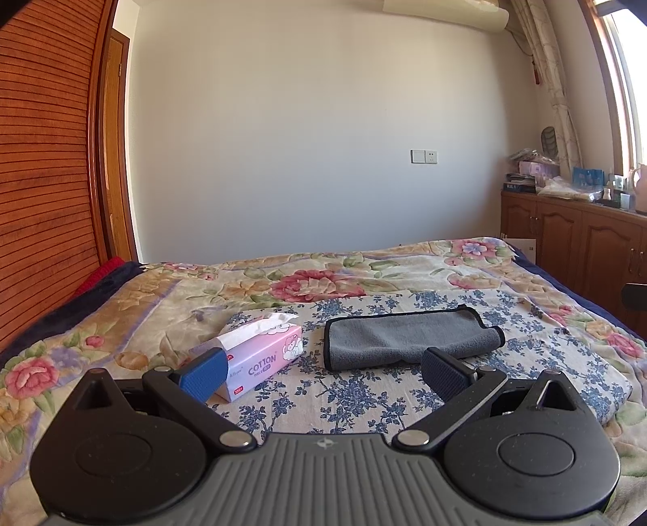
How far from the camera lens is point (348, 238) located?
1.92m

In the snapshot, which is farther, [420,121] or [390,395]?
[420,121]

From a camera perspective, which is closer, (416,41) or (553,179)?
(553,179)

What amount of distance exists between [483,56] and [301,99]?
1.39 metres

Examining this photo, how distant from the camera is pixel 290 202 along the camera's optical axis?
72.30 inches

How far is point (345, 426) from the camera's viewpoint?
0.33 m

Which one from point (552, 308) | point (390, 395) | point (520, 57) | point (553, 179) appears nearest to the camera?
point (390, 395)

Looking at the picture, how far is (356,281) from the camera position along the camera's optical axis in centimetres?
91.5

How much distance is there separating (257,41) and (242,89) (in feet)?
1.21

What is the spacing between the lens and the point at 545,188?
1.35 metres

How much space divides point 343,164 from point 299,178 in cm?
28.4

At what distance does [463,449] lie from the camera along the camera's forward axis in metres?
0.05

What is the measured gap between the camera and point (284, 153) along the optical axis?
1731mm

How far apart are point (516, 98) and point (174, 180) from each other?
2513 millimetres

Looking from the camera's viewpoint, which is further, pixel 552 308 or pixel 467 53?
pixel 467 53

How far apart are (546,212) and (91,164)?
216.6 cm

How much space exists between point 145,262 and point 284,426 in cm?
203.7

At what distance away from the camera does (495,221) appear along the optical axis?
1903 mm

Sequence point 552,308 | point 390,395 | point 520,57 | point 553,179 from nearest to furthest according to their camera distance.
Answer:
point 390,395 < point 552,308 < point 553,179 < point 520,57

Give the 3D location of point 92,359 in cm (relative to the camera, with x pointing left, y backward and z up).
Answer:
(47.9, -46.3, -16.2)

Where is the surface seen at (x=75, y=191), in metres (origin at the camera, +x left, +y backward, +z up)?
(0.800, -0.680, 0.285)

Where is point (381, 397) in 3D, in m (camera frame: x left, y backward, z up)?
(-0.073, -0.379, -0.158)

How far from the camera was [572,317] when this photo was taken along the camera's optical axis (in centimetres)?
55.7
